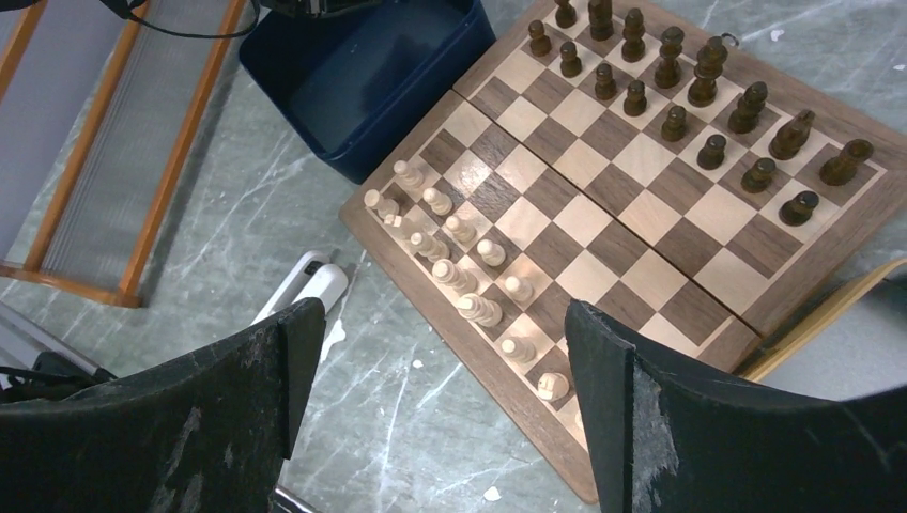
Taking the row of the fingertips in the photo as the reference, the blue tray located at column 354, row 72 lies above it.
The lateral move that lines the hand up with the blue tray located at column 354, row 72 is 0.102 m left.
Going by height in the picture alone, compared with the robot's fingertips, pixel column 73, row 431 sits lower.
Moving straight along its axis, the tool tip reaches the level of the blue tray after 0.352 m.
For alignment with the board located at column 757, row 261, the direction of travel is right.
